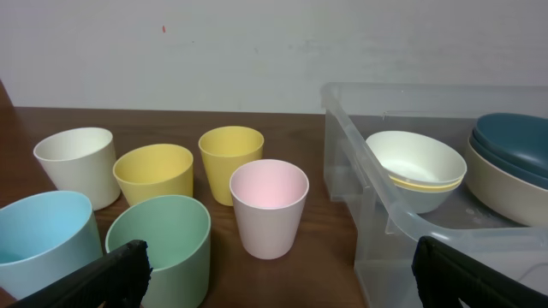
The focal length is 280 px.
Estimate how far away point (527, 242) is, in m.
0.147
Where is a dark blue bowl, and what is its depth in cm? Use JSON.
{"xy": [510, 133], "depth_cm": 32.9}
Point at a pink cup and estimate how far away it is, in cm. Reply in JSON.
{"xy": [269, 180], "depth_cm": 30.3}
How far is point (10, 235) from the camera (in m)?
0.230
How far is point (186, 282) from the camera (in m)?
0.206
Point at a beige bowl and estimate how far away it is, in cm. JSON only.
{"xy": [515, 198], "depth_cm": 30.6}
